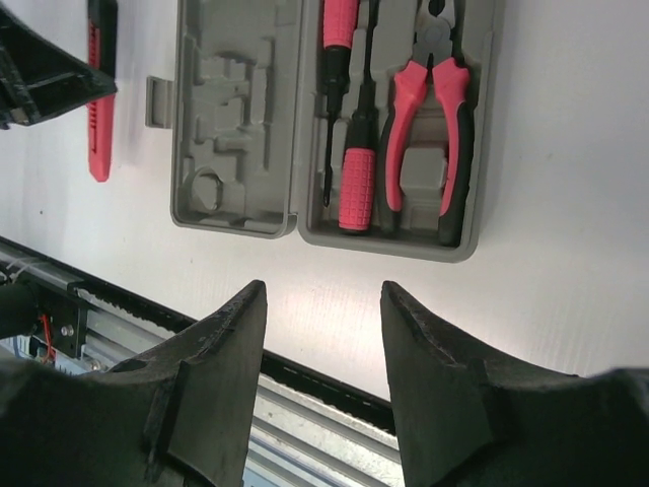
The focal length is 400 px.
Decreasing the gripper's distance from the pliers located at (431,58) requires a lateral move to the right.
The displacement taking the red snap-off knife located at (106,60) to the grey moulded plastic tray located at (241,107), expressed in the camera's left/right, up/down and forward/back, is 4.8 inches to the right, 2.0 inches down and 1.2 inches back.
